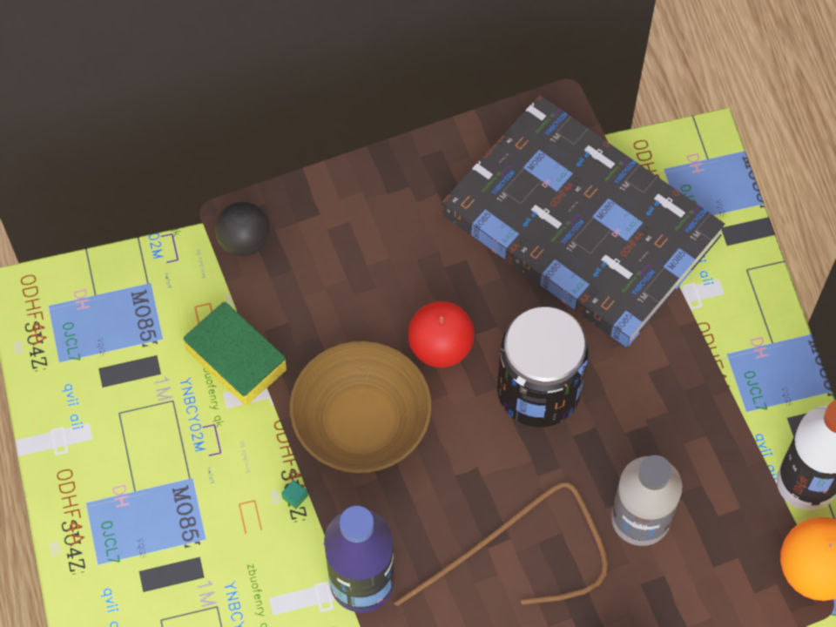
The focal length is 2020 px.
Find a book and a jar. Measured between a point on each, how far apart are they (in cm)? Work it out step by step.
Book: at (583, 220), depth ≈ 209.9 cm
Jar: at (542, 367), depth ≈ 192.9 cm
Difference across the image ≈ 15.7 cm
Depth difference = 209.9 − 192.9 = 17.0 cm
Straight-line distance = √(difference across the image² + depth difference²) = √(15.7² + 17.0²) = 23.1 cm
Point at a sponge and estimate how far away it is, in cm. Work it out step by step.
Position in the image: (235, 353)
Edges: (201, 321), (268, 385)
Size in the image = √((268 − 201)² + (385 − 321)²) = 93 px
True size ≈ 9.6 cm
Distance from the camera = focal length × true size / size in the image = 2020 × 9.6 / 93 = 208.5 cm
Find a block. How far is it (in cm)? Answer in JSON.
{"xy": [294, 494], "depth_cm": 198.5}
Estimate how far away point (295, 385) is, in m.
2.012
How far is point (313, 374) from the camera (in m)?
2.027
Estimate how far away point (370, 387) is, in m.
2.047
